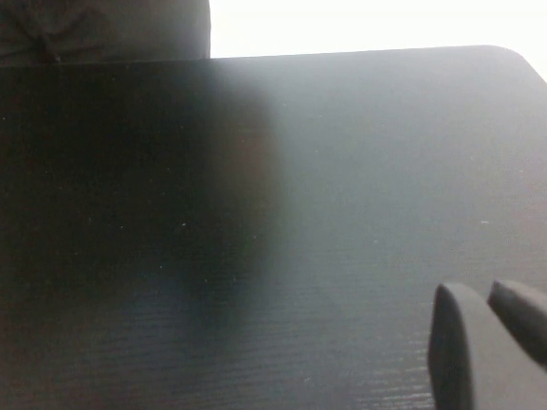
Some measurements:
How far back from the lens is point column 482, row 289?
28.9 centimeters.
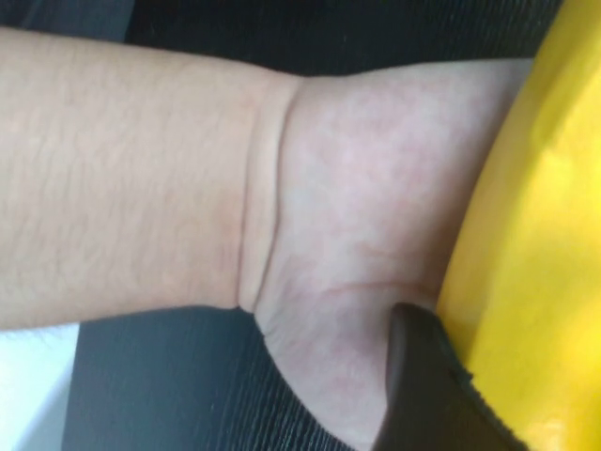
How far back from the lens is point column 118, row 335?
43.2 centimeters.
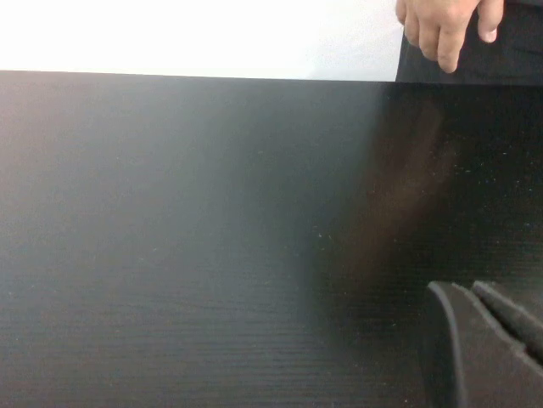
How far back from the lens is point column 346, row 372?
26.6 centimeters.
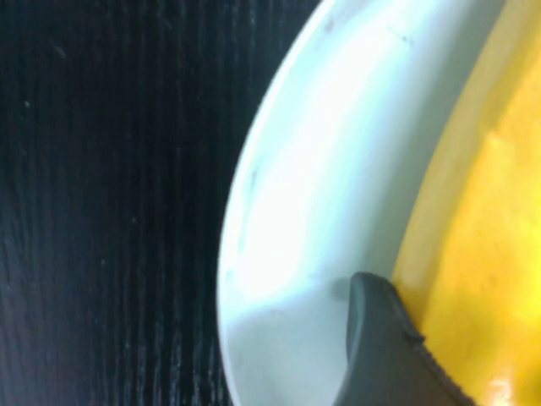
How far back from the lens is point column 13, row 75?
10.6 centimeters.
